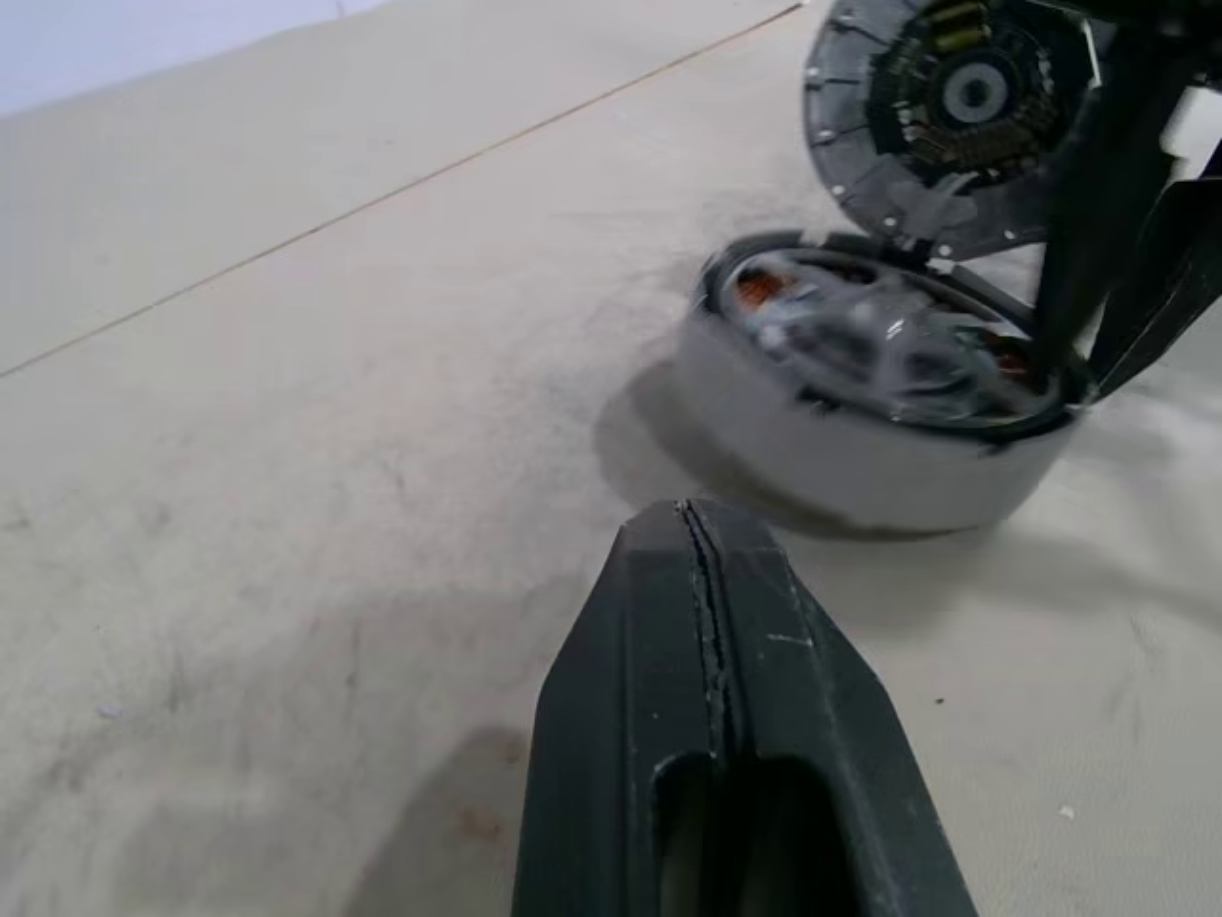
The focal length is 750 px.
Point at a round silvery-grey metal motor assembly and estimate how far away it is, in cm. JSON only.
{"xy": [867, 377], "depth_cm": 15.7}
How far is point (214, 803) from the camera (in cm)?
11.8
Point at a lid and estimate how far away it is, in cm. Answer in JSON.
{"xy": [944, 104], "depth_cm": 16.1}
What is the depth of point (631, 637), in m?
0.067
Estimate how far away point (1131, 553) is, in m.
0.170
